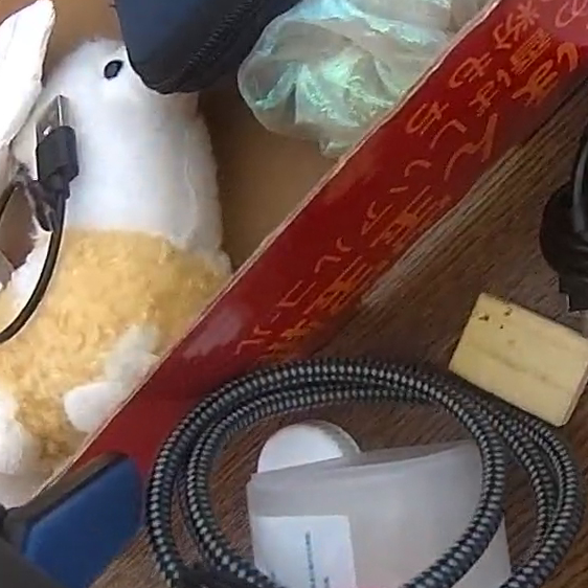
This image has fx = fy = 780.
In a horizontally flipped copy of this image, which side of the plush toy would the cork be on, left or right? Left.
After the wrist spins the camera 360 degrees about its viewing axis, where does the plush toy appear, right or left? Left.
